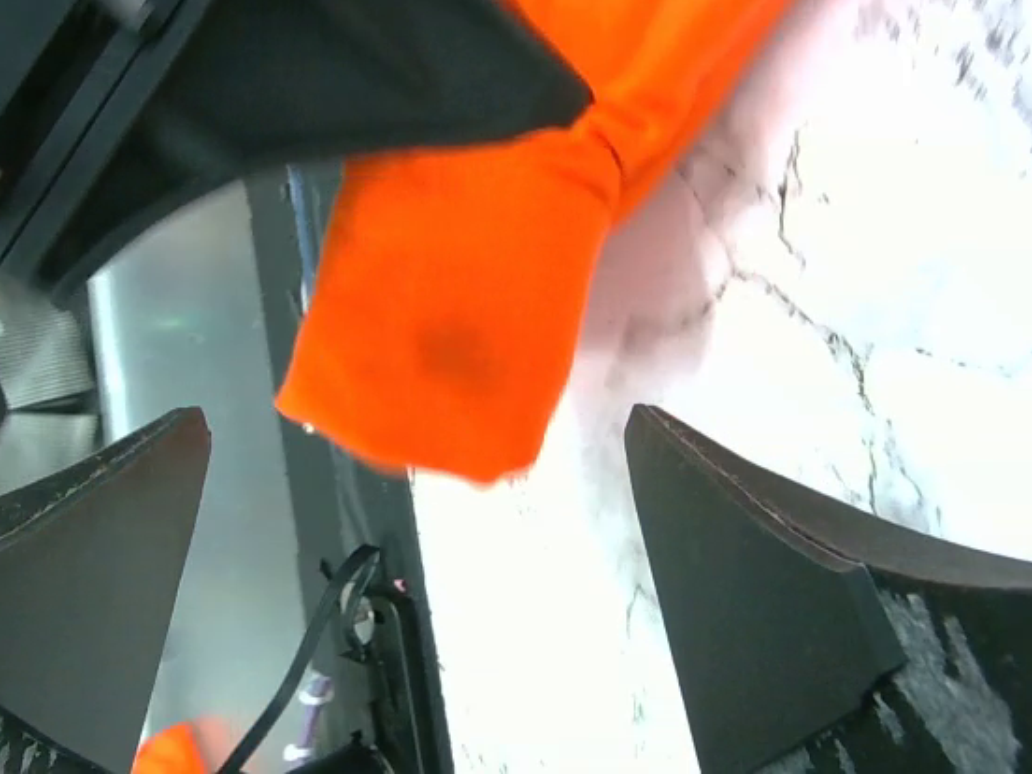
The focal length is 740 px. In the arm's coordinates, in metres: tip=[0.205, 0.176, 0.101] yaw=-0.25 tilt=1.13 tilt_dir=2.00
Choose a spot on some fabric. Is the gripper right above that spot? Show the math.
Fabric: at (436, 343)
Spot straight below the gripper: (513, 409)
Gap right in the image ~ -0.015 m
Gap up in the image ~ 0.015 m
Image right, in the arm's axes = (cos(yaw), sin(yaw)) = (cos(-0.25), sin(-0.25)) = (0.969, -0.247)
Image up, in the arm's axes = (-sin(yaw), cos(yaw)) = (0.247, 0.969)
Move = gap right * image right + gap up * image up = -0.015 * (0.969, -0.247) + 0.015 * (0.247, 0.969) = (-0.011, 0.018) m
Target = tip + move = (0.205, 0.176) + (-0.011, 0.018) = (0.194, 0.194) m
Distance to move = sqrt((-0.011)**2 + 0.018**2) = 0.021 m
Lined up (within 0.02 m)? 0.021 >= 0.02, so no
